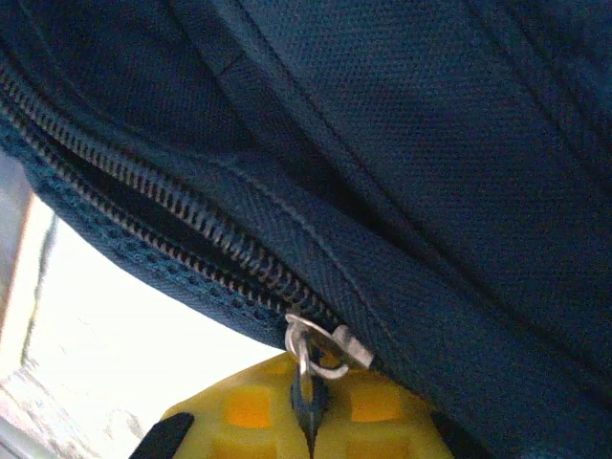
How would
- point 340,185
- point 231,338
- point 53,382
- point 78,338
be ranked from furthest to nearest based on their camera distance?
point 53,382 → point 78,338 → point 231,338 → point 340,185

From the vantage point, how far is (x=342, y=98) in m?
0.083

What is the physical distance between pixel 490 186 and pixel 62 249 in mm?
193

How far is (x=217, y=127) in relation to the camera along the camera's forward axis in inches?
3.91

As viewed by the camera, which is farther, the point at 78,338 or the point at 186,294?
the point at 78,338

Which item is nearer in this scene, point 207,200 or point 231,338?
point 207,200

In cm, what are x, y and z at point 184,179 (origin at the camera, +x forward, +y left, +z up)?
(8.5, 2.8, 1.2)

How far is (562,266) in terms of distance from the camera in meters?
0.079

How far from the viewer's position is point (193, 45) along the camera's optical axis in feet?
0.331

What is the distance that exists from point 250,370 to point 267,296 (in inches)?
0.74

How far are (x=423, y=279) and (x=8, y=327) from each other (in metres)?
0.265

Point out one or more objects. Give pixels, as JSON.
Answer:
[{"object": "zip", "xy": [191, 229]}]

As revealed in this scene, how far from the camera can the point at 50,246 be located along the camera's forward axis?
7.39 inches

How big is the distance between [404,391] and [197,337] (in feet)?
0.375

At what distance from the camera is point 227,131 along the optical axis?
3.92 inches

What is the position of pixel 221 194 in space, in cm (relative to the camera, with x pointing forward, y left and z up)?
(8.3, 1.9, 0.8)

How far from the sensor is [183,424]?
6.1 centimetres

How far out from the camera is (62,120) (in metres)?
0.089
